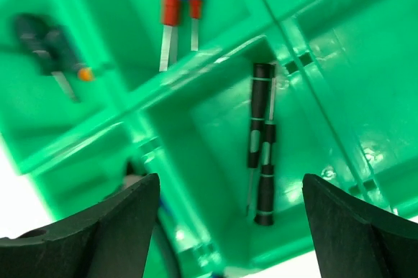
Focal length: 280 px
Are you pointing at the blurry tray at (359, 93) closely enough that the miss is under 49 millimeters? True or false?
False
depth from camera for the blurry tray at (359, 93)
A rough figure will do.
I'd say 240 millimeters.
